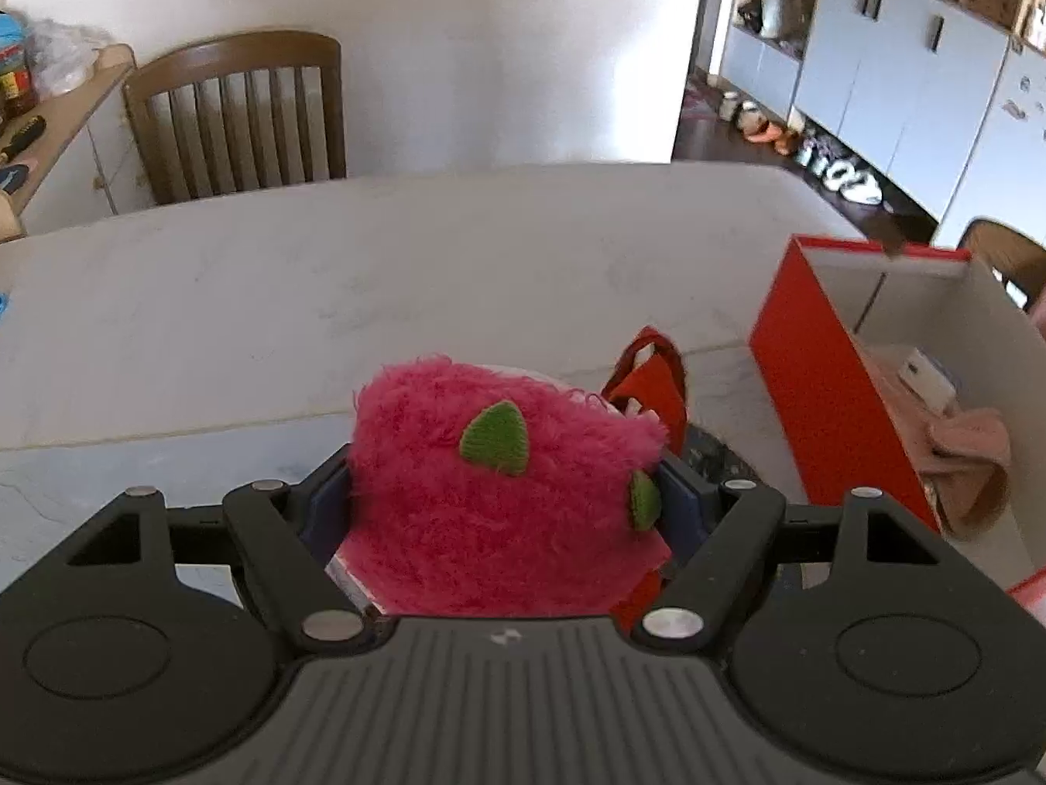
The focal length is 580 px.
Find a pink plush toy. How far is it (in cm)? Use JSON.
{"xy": [501, 490], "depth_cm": 11.3}
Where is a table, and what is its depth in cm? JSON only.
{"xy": [276, 280], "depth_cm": 46.7}
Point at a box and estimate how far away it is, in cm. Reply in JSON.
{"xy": [812, 373], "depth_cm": 33.9}
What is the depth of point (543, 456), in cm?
11.6
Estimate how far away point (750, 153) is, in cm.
237.2
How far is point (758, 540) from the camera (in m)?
0.077
